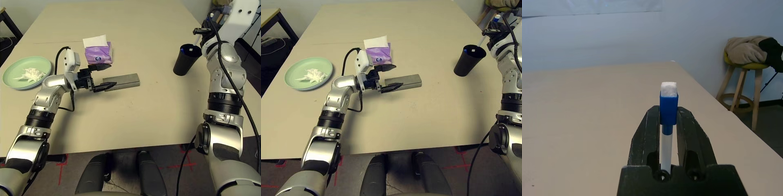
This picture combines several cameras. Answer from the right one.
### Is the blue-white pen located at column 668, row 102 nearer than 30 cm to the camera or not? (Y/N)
Y

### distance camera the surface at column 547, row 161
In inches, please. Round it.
~13 in

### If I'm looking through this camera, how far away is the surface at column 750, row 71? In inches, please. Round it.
~64 in

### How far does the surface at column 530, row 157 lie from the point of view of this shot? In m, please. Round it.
~0.35 m

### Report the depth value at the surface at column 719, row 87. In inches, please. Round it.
~63 in

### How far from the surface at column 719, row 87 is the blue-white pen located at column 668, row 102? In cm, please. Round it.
~163 cm

